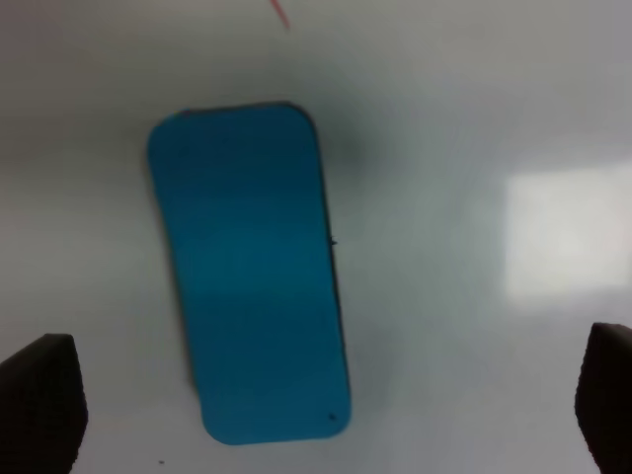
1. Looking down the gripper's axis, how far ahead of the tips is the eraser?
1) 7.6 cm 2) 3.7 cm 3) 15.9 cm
1
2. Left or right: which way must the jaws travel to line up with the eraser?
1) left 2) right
1
